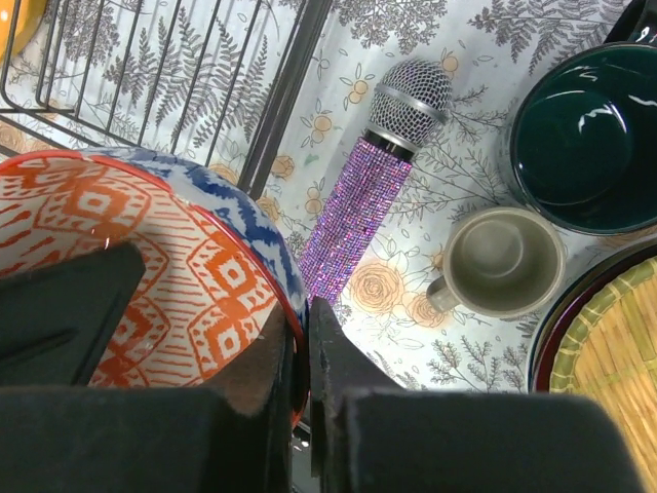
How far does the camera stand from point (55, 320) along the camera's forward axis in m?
0.135

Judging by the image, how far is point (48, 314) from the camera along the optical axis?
0.441 ft

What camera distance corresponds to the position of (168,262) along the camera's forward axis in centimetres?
17.2

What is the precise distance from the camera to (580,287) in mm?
270

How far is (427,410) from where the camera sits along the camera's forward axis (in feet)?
0.107

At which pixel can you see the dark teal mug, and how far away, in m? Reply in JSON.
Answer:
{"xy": [615, 134], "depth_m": 0.283}

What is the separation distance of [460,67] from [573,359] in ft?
0.648

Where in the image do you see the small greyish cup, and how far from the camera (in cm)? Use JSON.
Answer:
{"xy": [497, 262], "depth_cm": 31.4}

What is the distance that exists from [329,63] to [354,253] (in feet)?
0.452

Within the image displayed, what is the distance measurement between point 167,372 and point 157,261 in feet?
0.149

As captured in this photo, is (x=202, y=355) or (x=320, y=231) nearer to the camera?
(x=202, y=355)

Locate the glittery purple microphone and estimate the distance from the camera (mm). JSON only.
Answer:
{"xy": [358, 216], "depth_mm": 292}

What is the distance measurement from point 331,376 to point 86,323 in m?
0.101

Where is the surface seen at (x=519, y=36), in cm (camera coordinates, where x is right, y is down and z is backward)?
(12.3, -13.5, -29.2)

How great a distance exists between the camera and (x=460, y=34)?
0.299 m

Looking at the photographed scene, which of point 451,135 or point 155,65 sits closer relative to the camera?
point 451,135

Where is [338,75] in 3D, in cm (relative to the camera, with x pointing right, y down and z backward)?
(0.7, -12.2, -32.0)

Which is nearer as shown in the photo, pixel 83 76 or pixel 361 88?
pixel 361 88

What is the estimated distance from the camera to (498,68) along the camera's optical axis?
0.297 meters

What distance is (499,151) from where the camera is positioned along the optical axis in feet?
1.000
